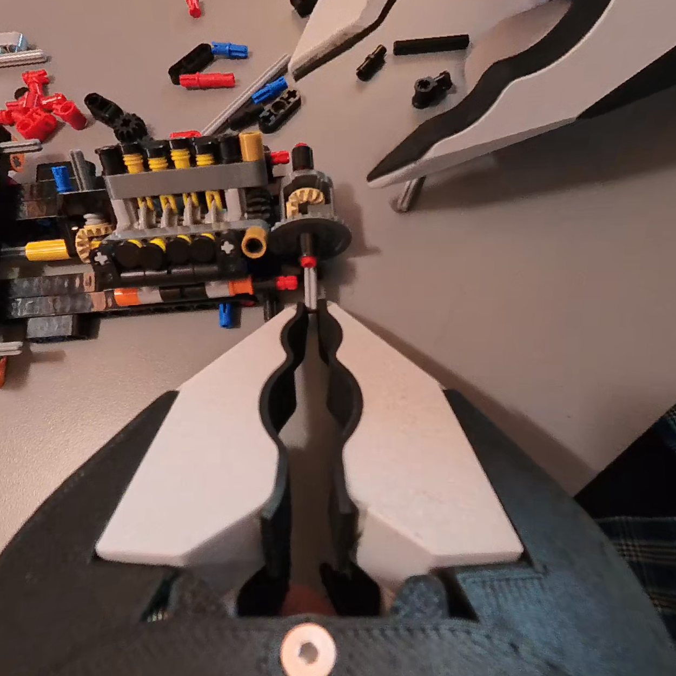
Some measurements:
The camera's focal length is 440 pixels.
1. I need the actual distance from the point at 615,421 to the point at 70,335, not the on-screen one.
[a] 18.9 cm
[b] 39.5 cm
a
2. How far would I have to move to get from the point at 441,252 to the point at 527,101 in a straight line?
[a] 5.2 cm
[b] 10.8 cm
[c] 7.5 cm
a
3. Which is closer to where the photo was taken from, the point at 517,114 or the point at 422,49?
[a] the point at 517,114
[b] the point at 422,49
a
4. How far does the point at 422,49 sit from the point at 517,114?
[a] 37.2 cm
[b] 8.4 cm
[c] 22.6 cm
[d] 13.7 cm
b
5. The point at 70,335 is how far from the camera?
[a] 2.5 cm
[b] 4.6 cm
[c] 15.3 cm
[d] 8.4 cm
c
6. Checking: how far is the point at 527,101 from my camera right now?
[a] 13.1 cm
[b] 26.0 cm
[c] 6.6 cm
a
7. Distance of the point at 441,252 from the lens?
[a] 16.6 cm
[b] 23.8 cm
[c] 49.0 cm
[d] 34.1 cm
a
8. Pick the farther one: the point at 27,40 or the point at 615,421.
[a] the point at 27,40
[b] the point at 615,421
a
